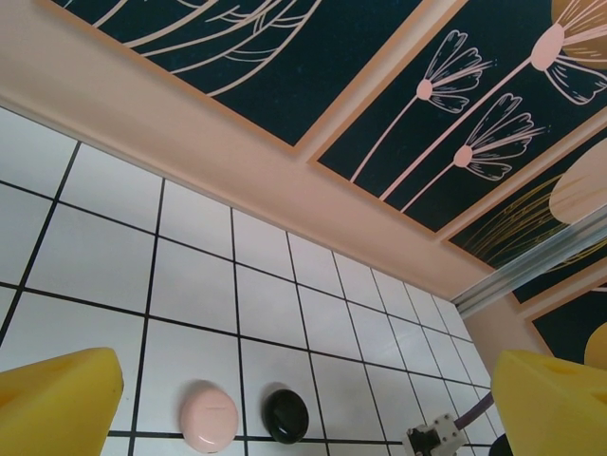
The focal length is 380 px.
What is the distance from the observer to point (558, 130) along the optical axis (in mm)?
576

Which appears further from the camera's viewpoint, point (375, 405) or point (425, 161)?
point (425, 161)

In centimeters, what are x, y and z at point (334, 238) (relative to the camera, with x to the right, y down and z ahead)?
(5.7, 1.5, 66.2)

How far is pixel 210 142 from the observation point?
49.2 cm

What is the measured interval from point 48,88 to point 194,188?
0.194 meters

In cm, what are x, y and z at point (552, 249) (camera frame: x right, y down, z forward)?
(53.4, 4.1, 79.1)

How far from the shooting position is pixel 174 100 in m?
0.444

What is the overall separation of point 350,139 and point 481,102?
0.614 ft

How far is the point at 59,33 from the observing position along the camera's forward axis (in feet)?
1.231

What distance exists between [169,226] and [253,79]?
0.199 meters

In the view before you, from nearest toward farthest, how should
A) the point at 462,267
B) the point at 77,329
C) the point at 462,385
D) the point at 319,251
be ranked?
the point at 77,329 < the point at 319,251 < the point at 462,385 < the point at 462,267

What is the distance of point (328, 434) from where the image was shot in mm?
397

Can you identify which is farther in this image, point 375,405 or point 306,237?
point 306,237

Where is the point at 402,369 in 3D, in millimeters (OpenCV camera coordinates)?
(152, 209, 564)

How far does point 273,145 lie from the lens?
512 millimetres

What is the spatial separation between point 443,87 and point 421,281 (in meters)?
0.448

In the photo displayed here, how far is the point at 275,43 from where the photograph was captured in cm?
41.6

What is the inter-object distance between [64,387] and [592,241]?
0.930 meters

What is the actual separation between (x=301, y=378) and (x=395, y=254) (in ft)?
1.272

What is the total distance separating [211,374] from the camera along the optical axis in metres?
0.352

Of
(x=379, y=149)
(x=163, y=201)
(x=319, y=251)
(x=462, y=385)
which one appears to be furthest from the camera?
(x=462, y=385)

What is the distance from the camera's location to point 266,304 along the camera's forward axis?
457mm

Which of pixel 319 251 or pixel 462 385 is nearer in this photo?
pixel 319 251
